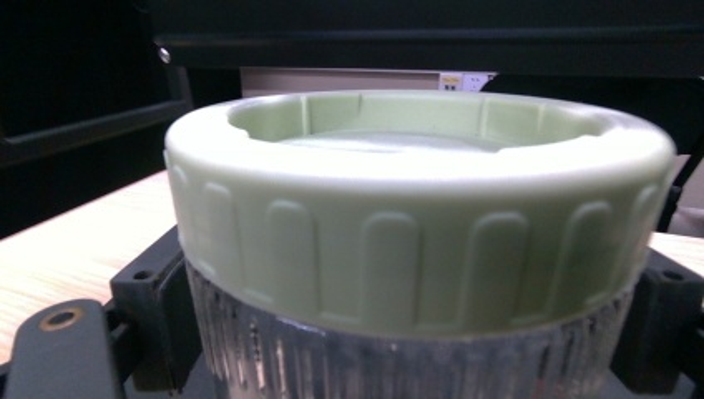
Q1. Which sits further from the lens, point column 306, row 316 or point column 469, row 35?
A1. Point column 469, row 35.

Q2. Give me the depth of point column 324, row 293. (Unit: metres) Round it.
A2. 0.04 m.

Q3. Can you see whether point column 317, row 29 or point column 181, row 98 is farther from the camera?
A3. Point column 181, row 98.

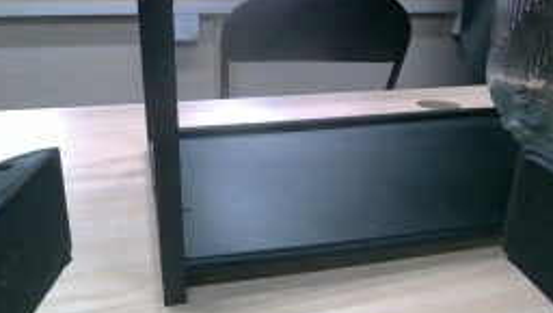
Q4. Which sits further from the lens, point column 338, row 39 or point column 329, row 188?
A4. Point column 338, row 39.

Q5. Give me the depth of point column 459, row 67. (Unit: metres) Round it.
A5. 1.93 m.

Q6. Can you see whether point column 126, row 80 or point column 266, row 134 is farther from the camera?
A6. Point column 126, row 80.

